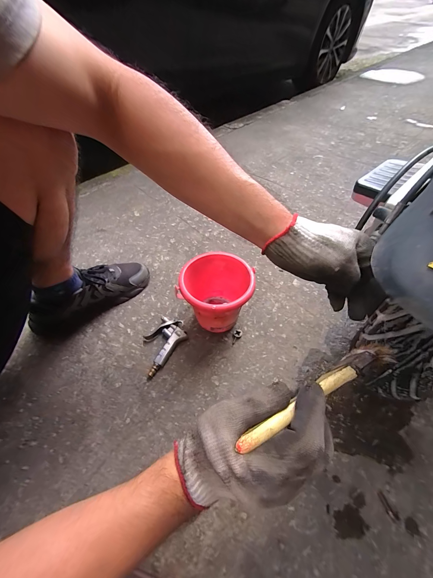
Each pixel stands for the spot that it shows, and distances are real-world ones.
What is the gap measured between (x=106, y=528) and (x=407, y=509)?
1.412 feet

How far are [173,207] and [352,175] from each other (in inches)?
30.72

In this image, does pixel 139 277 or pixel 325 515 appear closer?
pixel 325 515

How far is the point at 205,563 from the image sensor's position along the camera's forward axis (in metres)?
0.33

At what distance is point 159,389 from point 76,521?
28.0 cm

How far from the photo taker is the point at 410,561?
32.6cm

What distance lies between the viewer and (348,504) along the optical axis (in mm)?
363

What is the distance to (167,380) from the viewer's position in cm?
48.4

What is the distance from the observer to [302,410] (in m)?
0.19

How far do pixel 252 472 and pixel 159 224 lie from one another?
77.6 centimetres

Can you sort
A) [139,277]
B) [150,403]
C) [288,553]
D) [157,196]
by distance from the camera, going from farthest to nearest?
[157,196] > [139,277] > [150,403] > [288,553]

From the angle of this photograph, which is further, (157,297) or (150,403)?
(157,297)

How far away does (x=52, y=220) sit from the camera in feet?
0.98

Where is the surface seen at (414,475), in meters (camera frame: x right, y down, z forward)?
(0.314, 0.295, 0.383)

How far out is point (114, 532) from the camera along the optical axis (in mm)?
188

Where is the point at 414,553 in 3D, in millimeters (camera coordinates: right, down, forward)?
(271, 361, 330)

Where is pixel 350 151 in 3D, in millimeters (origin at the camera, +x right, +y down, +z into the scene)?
(677, -694, 1218)

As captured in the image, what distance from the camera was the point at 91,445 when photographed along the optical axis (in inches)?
16.54

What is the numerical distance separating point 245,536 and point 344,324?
1.407ft

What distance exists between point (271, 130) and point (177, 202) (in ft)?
3.20

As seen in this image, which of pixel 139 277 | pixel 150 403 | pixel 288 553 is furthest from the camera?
pixel 139 277

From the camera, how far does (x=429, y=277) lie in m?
0.15
